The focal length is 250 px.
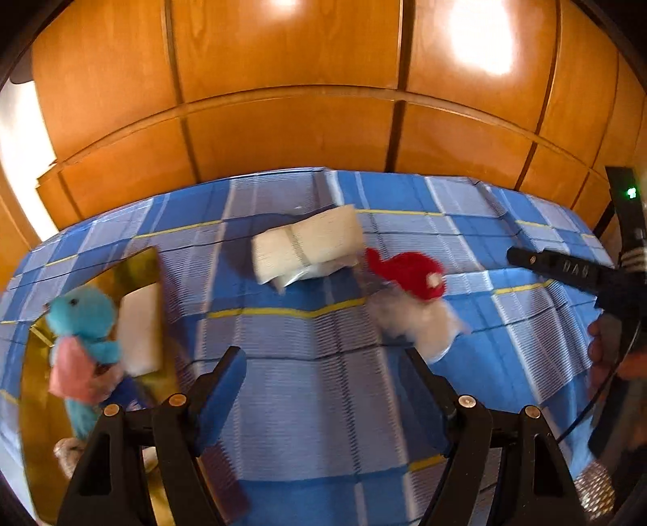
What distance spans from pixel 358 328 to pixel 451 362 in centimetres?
9.7

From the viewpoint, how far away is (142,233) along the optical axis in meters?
0.323

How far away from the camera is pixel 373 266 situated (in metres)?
0.225

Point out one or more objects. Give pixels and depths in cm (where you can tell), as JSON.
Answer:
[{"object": "blue plush toy", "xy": [81, 312]}, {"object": "cream rolled cloth", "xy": [307, 247], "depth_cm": 22.3}, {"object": "blue checked bedsheet", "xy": [324, 405], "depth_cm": 18.3}, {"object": "white cloth", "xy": [140, 332], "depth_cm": 19.1}, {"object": "gold box", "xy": [134, 267], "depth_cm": 22.9}]

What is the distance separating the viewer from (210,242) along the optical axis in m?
0.299

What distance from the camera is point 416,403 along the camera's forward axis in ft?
0.277

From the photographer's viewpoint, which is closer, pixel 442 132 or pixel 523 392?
pixel 523 392

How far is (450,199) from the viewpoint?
0.379 metres

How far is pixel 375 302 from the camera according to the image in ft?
0.755

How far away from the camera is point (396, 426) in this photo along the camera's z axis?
167mm

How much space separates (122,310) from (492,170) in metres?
0.727

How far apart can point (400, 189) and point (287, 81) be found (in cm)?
26.1

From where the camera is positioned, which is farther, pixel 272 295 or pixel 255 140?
pixel 255 140

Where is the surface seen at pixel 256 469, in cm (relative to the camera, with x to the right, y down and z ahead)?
(-5.0, 14.3, 14.6)

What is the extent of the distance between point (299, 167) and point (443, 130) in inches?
11.67

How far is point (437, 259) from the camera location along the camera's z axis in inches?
11.41

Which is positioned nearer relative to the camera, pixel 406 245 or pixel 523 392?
pixel 523 392

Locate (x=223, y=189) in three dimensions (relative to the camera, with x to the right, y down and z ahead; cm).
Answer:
(-16.7, -15.8, 37.7)
